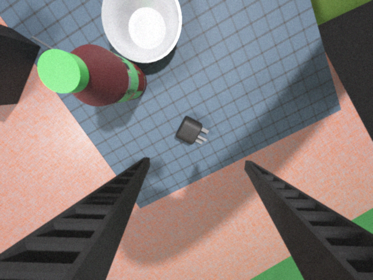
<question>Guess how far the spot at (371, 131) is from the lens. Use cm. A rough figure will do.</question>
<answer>127 centimeters</answer>
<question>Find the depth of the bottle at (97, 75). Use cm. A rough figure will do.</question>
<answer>15 centimeters</answer>
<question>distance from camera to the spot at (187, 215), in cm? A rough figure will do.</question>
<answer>37 centimeters</answer>
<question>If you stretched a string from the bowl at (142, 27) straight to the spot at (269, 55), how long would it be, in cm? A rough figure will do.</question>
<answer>21 centimeters</answer>
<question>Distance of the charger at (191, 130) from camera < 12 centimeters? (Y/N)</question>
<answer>N</answer>
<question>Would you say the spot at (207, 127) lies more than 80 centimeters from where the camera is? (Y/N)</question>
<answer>N</answer>
